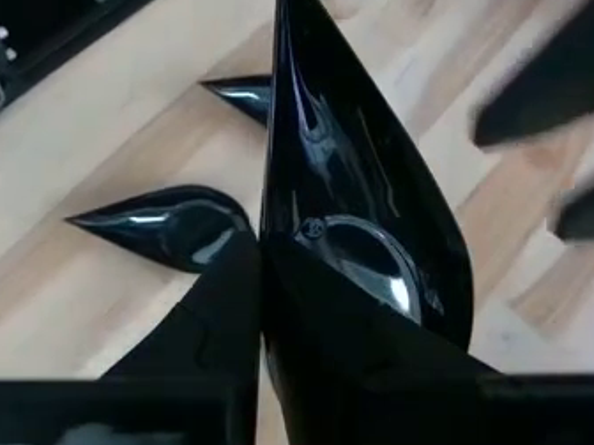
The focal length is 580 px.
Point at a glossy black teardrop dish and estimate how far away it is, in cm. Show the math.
Location: (175, 223)
Edge pixels: (147, 256), (174, 187)
Span in the image = sqrt((174 - 147)^2 + (256 - 187)^2) = 74 px
Real span ≈ 3.9 cm
Distance = focal length * real span / span in the image = 580 * 3.9 / 74 = 30.6 cm
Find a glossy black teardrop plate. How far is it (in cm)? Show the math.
Location: (356, 203)
Edge pixels: (262, 223), (404, 130)
Span in the image = sqrt((404 - 262)^2 + (223 - 130)^2) = 170 px
Real span ≈ 3.3 cm
Distance = focal length * real span / span in the image = 580 * 3.3 / 170 = 11.3 cm
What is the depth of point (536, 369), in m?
0.311
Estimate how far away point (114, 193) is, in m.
0.322
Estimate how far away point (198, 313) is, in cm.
7.3
